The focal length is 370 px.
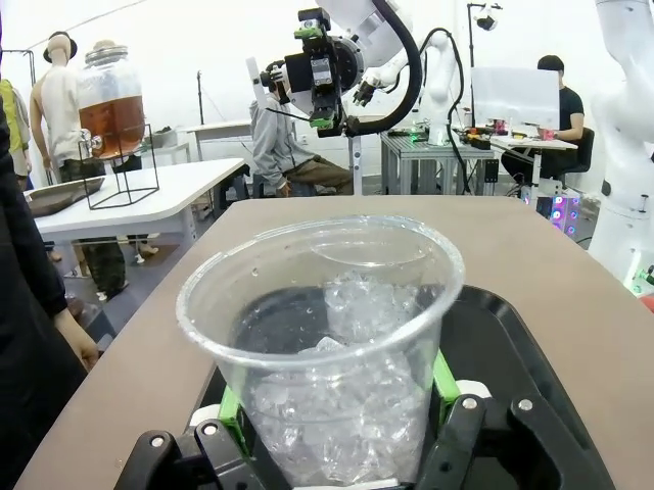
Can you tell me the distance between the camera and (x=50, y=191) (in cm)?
96.4

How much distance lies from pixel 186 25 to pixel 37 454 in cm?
406.3

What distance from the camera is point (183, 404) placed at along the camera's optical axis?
256mm

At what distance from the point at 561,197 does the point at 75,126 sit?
3254 millimetres

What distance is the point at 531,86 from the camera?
73.72 inches

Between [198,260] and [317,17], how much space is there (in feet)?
1.135

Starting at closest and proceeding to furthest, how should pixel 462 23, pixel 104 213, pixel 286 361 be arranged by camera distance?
1. pixel 286 361
2. pixel 104 213
3. pixel 462 23

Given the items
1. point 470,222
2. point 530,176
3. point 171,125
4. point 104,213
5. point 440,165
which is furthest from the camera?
point 171,125

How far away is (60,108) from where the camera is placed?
5.390 feet

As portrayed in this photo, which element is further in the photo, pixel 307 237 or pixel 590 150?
pixel 590 150

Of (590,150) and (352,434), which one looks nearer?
(352,434)

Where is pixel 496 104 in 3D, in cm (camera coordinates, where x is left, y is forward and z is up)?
(-110.9, 213.6, 96.6)

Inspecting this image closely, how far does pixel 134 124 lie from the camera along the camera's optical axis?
2.426ft

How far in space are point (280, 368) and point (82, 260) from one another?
3115mm

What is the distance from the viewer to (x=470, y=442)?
85 mm

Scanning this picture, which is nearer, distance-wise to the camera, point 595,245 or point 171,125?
point 595,245

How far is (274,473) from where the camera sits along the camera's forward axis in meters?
0.200

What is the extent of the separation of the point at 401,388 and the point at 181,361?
0.264 meters

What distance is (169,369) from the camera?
0.295 meters

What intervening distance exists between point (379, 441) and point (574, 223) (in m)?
3.051

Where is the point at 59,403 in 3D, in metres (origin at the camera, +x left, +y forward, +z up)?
(0.310, 0.322, -0.177)

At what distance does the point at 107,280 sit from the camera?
212.6cm

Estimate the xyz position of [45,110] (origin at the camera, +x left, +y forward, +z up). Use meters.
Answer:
(1.723, 1.670, 0.858)
